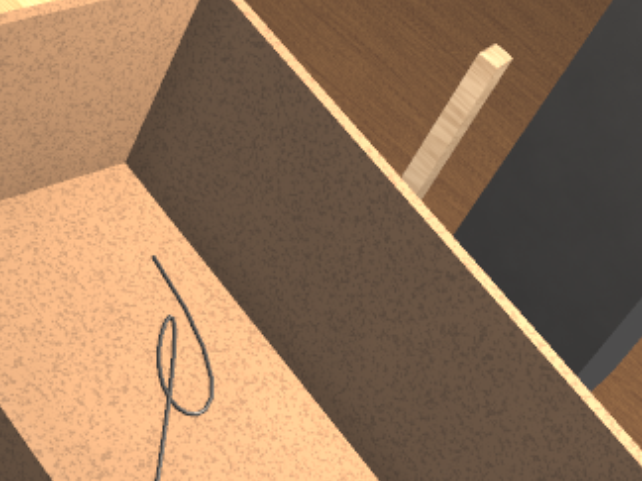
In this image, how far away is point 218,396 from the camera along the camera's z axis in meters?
1.397

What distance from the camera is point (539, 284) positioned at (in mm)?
2476

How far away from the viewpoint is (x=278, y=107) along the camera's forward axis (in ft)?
4.508

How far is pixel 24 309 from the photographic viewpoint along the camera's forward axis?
1.377m

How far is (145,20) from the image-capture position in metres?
1.378
